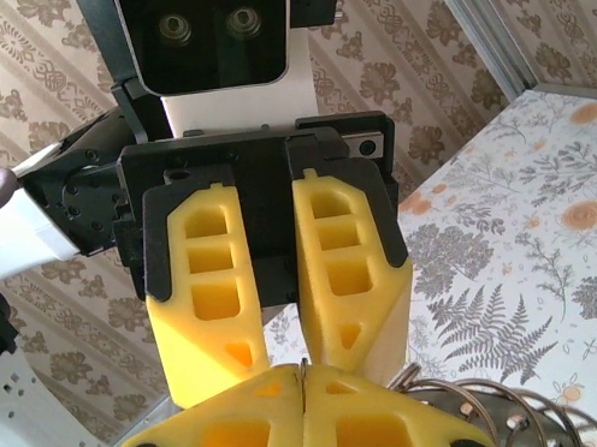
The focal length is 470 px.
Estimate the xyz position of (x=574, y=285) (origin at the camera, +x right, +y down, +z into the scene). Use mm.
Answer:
(260, 58, 441)

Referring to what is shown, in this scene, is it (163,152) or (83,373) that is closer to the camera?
(163,152)

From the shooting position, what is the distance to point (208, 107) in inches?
6.63

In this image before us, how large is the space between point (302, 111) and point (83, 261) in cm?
67.3

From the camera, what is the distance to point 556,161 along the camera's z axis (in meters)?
0.57

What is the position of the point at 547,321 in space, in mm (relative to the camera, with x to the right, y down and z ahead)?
(230, 91, 436)

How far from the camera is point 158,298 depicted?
0.362 feet

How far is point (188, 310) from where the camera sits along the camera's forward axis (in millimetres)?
109

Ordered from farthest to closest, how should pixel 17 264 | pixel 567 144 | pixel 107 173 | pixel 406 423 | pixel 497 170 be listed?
pixel 497 170, pixel 567 144, pixel 17 264, pixel 107 173, pixel 406 423

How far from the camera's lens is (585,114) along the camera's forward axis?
0.59 meters

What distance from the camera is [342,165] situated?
0.469 feet

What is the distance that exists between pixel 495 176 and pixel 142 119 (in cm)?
53.6

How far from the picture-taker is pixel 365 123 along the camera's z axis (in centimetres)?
17.0

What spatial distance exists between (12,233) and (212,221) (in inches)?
7.38

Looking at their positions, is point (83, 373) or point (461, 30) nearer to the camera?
point (461, 30)

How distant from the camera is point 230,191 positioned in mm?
135

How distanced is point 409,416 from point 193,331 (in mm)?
53

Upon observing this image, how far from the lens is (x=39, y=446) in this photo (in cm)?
42.2

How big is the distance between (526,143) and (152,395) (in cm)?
75.3

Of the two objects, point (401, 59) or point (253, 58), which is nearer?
point (253, 58)

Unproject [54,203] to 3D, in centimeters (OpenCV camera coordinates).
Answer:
(-12.7, -1.0, 24.3)

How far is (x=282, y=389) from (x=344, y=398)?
0.01 meters

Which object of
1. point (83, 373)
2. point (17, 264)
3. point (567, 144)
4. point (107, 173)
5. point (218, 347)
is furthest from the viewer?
point (83, 373)
